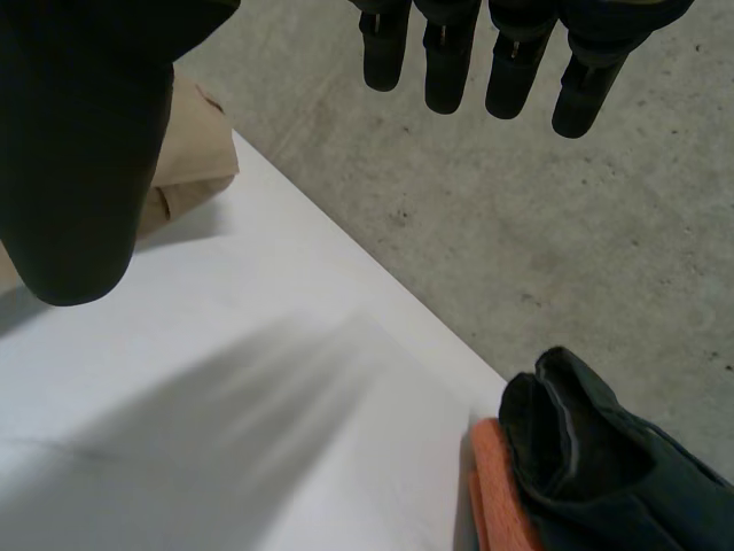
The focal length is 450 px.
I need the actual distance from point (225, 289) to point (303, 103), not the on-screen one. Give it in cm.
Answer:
Roughly 40.7 centimeters
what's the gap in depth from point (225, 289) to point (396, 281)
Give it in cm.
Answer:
Roughly 30.3 centimeters
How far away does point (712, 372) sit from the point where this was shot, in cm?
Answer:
Roughly 56.5 centimeters
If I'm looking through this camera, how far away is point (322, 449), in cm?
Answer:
Roughly 28.1 centimeters
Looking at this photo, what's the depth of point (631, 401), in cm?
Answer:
Roughly 60.1 centimeters
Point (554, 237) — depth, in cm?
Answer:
Roughly 58.9 centimeters
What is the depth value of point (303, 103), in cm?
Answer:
Roughly 66.0 centimeters
